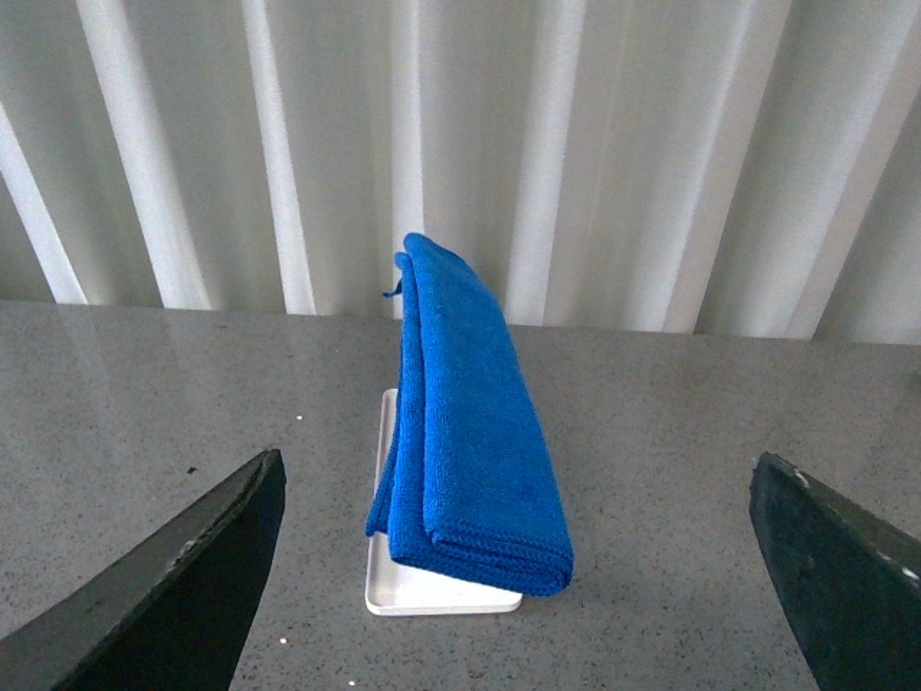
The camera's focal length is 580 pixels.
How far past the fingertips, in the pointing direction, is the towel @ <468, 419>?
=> 18.9 cm
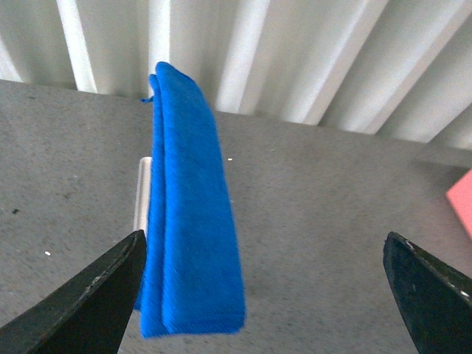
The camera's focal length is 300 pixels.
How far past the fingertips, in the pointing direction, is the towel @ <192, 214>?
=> 15.2 cm
